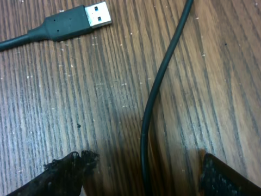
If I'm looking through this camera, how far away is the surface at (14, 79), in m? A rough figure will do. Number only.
0.11

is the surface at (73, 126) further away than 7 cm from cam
Yes.

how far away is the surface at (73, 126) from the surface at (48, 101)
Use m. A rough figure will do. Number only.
0.02

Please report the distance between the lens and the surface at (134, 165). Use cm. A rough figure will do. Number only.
10

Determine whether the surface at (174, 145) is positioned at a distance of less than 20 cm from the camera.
Yes.

